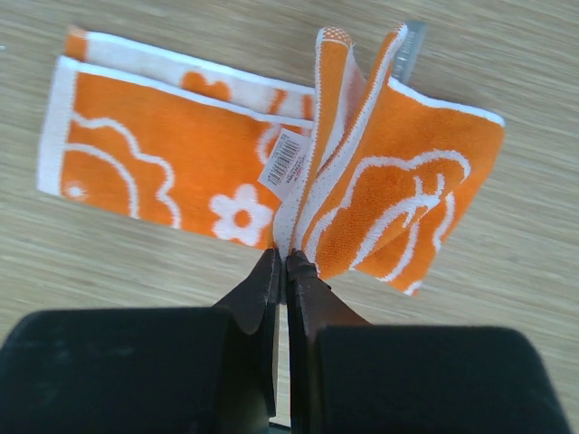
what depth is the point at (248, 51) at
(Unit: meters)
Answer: Somewhere near 0.252 m.
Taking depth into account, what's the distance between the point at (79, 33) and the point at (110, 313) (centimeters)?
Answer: That's roughly 29.3 cm.
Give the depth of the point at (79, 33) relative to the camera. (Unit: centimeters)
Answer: The point at (79, 33) sits about 25.3 cm away.
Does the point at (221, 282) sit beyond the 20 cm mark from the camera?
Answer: Yes
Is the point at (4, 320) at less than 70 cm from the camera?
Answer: Yes
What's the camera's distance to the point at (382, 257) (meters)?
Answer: That's 0.290 m.
